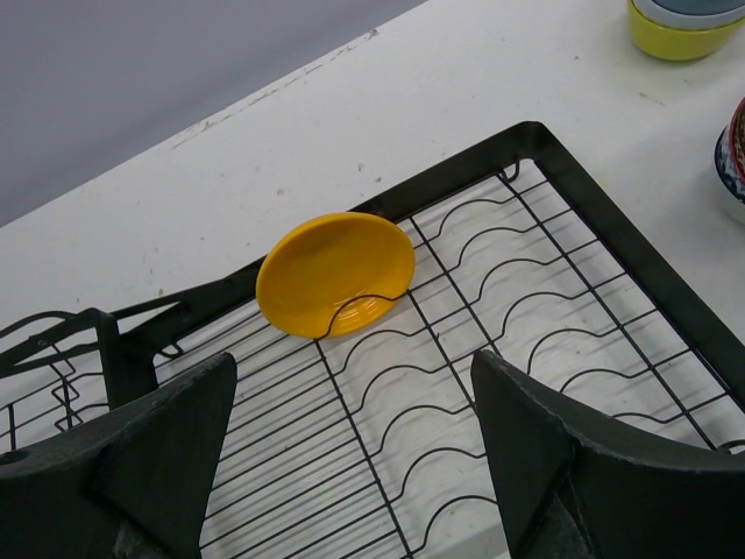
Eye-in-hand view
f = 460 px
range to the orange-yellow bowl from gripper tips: 22.5 centimetres
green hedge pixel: green hedge not visible
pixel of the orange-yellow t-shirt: no orange-yellow t-shirt visible
